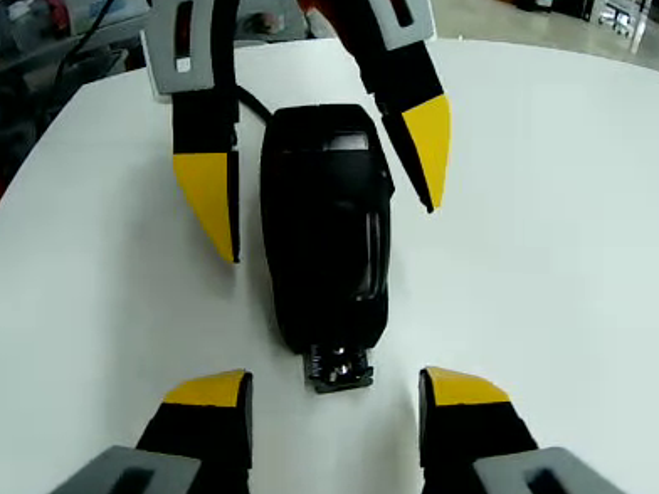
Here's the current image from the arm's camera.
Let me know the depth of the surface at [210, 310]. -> 17.1 cm.
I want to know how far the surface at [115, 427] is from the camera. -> 13.1 cm.
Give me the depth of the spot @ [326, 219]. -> 11.3 cm.
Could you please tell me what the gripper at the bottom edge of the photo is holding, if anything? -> It isn't holding anything; its two fingers are apart with nothing between them.
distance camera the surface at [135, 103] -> 30.6 cm.
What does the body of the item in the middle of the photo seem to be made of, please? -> Shiny hard plastic
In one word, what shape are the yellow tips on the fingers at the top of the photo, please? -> Triangular
